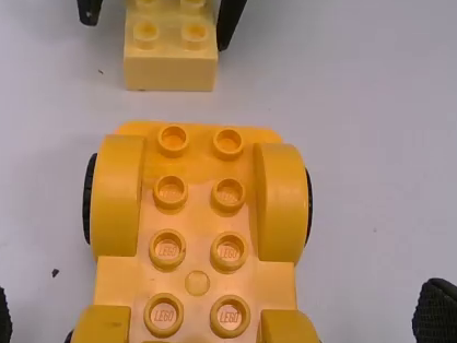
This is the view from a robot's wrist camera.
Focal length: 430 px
How far ahead, along the approach direction, is the yellow block at (172, 54) from the gripper fingers? Answer in a sentence. Projected onto the approach axis, the distance from the fingertips to the yellow block at (172, 54) comes to 7 cm.
Is the gripper more to the left than the yellow block at (172, 54) is? Answer yes or no. No.
